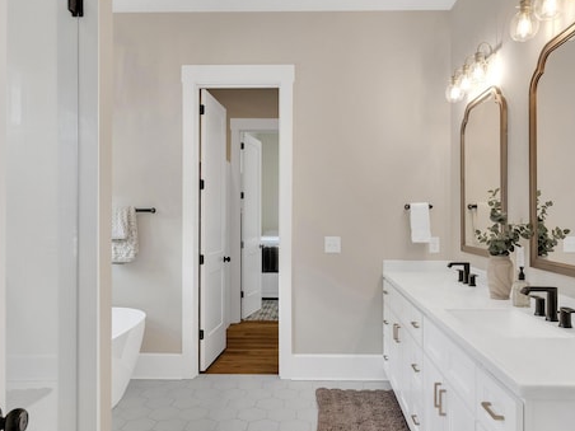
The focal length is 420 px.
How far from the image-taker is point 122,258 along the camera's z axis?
3113 mm

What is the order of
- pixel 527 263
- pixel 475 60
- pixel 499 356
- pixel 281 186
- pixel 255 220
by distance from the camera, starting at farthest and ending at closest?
pixel 255 220, pixel 281 186, pixel 475 60, pixel 527 263, pixel 499 356

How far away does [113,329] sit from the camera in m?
2.75

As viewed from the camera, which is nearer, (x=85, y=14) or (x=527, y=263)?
(x=85, y=14)

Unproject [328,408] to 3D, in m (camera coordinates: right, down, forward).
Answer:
(0.26, 1.19, 2.61)

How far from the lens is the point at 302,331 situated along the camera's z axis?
10.3 ft

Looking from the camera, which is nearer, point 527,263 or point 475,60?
point 527,263

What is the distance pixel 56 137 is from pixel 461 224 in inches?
98.1

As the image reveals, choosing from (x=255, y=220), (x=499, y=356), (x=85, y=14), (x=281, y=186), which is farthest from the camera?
(x=255, y=220)

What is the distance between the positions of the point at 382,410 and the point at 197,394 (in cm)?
123

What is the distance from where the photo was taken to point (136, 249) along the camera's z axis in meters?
3.15

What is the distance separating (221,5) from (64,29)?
1858 mm

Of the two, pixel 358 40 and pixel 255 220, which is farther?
pixel 255 220

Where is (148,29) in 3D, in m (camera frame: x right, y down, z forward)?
(-1.04, -1.39, 3.21)

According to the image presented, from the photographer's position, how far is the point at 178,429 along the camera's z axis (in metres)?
2.45

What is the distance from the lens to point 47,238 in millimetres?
1394

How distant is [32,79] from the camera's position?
1314mm

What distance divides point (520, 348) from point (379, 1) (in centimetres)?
258

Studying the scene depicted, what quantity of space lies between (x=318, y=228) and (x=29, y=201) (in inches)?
83.2

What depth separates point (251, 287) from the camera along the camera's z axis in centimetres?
513

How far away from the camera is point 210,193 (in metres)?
3.43

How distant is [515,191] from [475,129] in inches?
26.8

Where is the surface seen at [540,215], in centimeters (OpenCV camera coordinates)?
(112, 0, 184)
